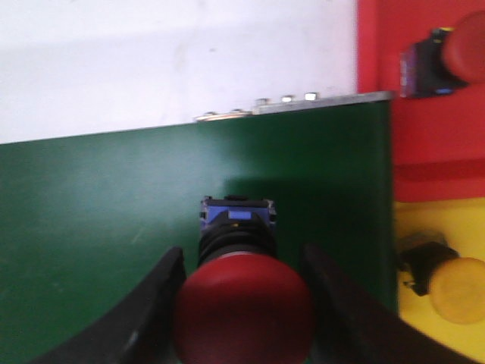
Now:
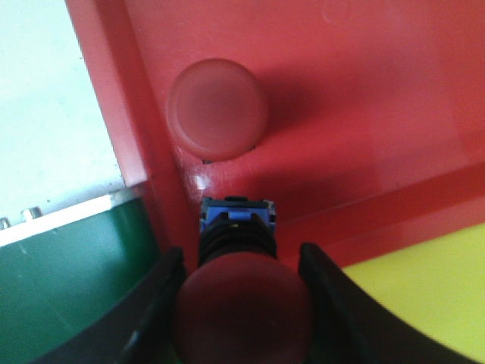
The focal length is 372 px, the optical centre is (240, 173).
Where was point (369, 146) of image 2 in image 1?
out of view
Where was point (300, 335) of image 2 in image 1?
on the gripper
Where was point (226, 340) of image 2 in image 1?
moved
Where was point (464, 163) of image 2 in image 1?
out of view
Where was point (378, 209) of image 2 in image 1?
out of view
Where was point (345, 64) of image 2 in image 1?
out of view
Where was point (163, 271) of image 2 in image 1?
on the gripper
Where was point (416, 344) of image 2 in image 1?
on the gripper
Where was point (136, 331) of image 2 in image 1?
on the gripper
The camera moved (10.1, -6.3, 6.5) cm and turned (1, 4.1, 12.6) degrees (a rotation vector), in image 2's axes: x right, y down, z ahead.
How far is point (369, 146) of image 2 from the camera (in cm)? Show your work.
In image 1: out of view, so can't triangulate
Estimated depth ≈ 21.8 cm
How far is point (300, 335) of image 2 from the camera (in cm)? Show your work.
In image 1: it moves with the camera, so can't triangulate
Estimated depth ≈ 8.6 cm
